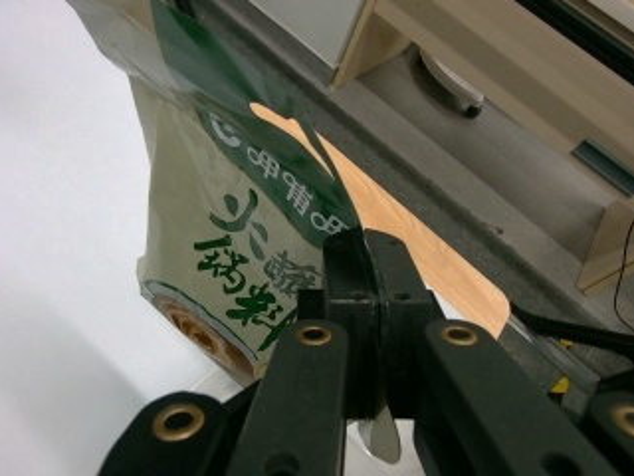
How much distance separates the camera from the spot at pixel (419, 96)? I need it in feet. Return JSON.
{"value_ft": 5.9}
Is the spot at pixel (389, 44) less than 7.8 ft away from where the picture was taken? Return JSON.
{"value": true}
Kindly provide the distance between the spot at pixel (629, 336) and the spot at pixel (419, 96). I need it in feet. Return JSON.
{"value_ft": 3.8}
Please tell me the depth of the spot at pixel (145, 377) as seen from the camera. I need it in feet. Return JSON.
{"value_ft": 1.0}
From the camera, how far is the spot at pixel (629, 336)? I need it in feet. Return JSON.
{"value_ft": 3.7}
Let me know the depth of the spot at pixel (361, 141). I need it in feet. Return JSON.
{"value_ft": 5.0}
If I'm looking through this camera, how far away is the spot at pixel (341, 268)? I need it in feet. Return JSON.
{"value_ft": 0.3}
